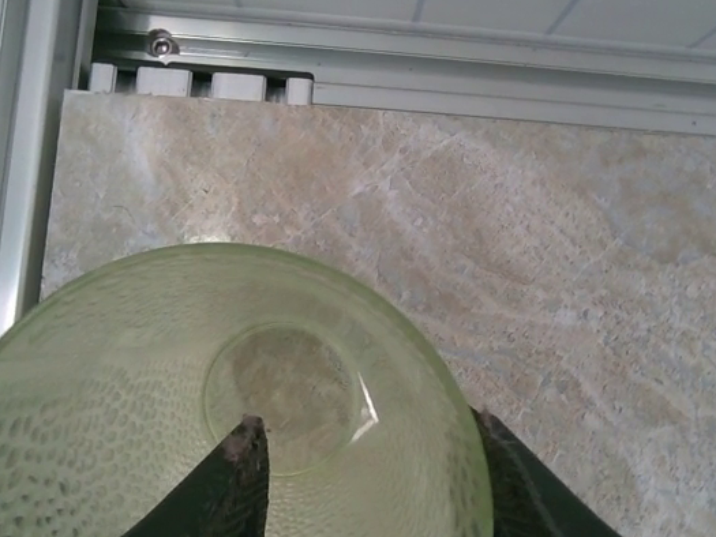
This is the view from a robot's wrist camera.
For this image, determine the depth of the spot at pixel (528, 243). No need to be exact. Answer: 197 millimetres
Give me the direct distance from the spot at pixel (633, 477) to the spot at pixel (528, 243). No need to be exact. Answer: 92 millimetres
Work out how far the spot at pixel (277, 205) is from the spot at pixel (412, 132). No need to be exact. Answer: 57 millimetres
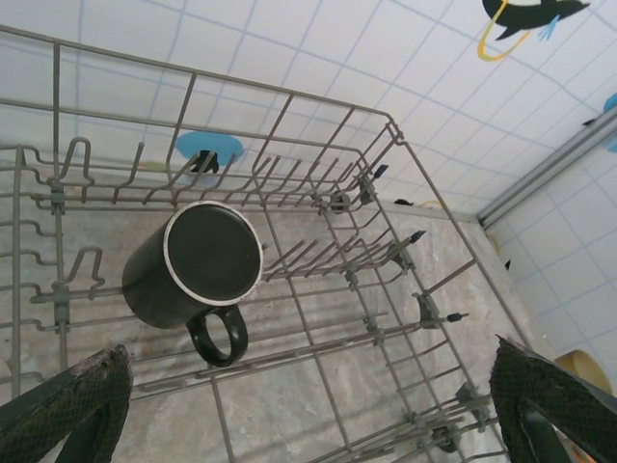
For this image, determine the depth of the spot at pixel (327, 105). No need to be exact. Answer: 494 millimetres
Give me the direct distance from the spot at pixel (454, 101) to the spot at pixel (560, 370). No need to be exact. Answer: 544 millimetres
Work out how far the spot at pixel (536, 247) is from the spot at pixel (295, 199). No need to be exact. Answer: 533 millimetres
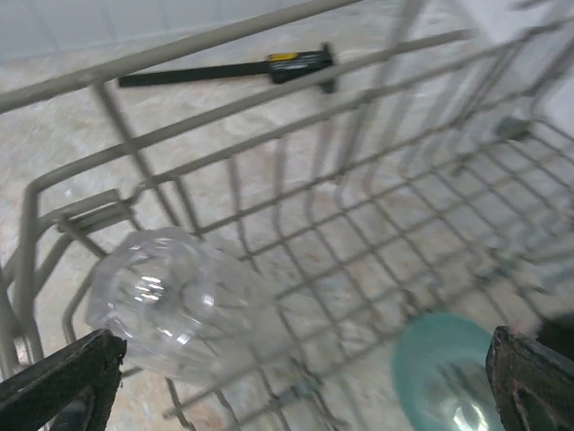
For this image, determine the depth of the spot at pixel (351, 76). No need to be exact. Answer: 436 millimetres
Give me the direct distance from the spot at pixel (511, 276) to the spot at pixel (47, 32). No need to be exact. Answer: 565 millimetres
Work out how far the spot at pixel (351, 76) is from the spot at pixel (179, 147). No need to be exact. Answer: 212 millimetres
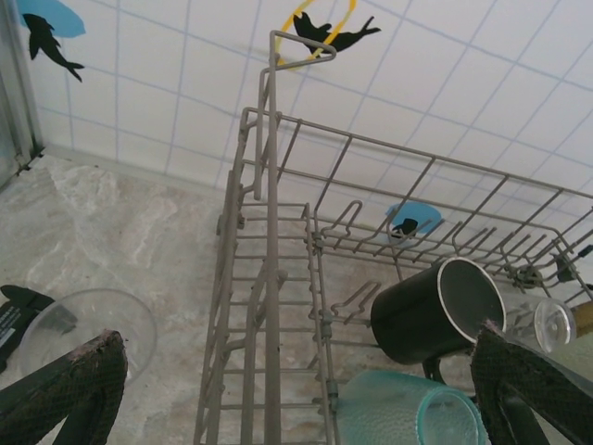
For this image, determine the depth of the spot at pixel (235, 120). No need to be exact. Answer: 471 millimetres
Give me the direct distance from the spot at pixel (99, 20) to the spot at pixel (37, 80). No need to be exact. Answer: 125 millimetres
Work out how far the spot at pixel (106, 122) is from the spot at pixel (76, 412). No need to be exact. Answer: 484 millimetres
